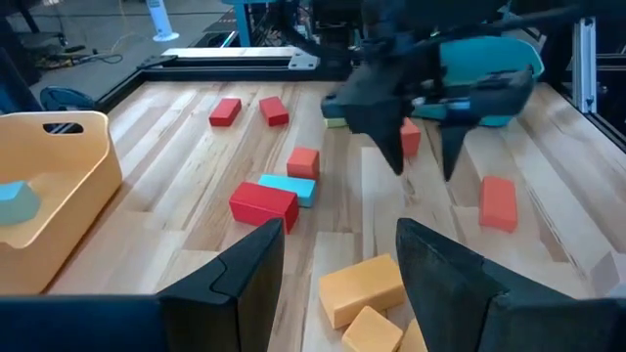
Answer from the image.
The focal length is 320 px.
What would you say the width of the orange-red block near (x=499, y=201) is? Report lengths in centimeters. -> approximately 3.3 centimeters
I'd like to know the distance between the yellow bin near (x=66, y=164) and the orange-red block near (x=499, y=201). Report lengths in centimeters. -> approximately 48.9 centimeters
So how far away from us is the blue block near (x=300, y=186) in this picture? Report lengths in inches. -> approximately 13.1 inches
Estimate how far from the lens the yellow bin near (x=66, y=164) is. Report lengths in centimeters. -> approximately 38.1 centimeters
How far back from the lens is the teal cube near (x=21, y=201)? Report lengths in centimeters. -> approximately 32.3 centimeters
